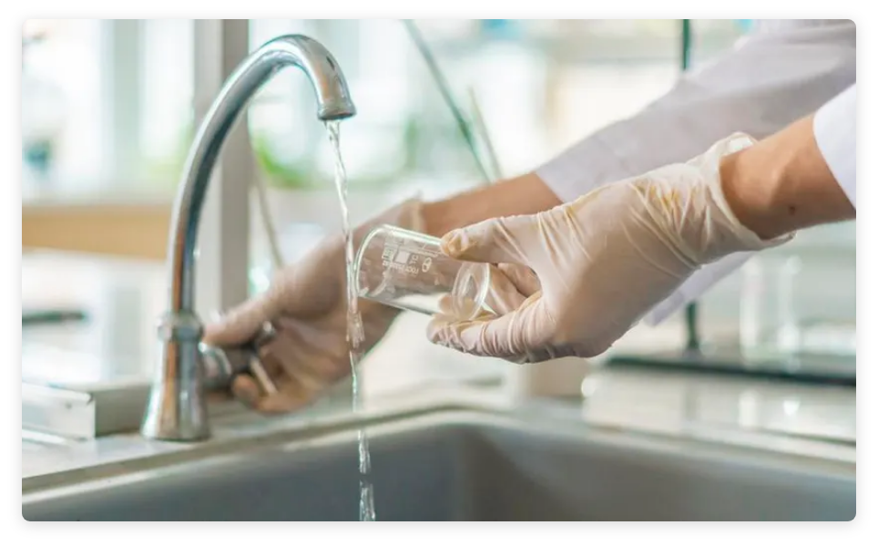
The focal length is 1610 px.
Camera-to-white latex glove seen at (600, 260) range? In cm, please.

86cm

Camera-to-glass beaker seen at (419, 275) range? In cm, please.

91cm

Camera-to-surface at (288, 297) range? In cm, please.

109cm

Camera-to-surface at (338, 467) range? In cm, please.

109cm

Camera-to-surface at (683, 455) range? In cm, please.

110cm

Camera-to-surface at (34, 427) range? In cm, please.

107cm

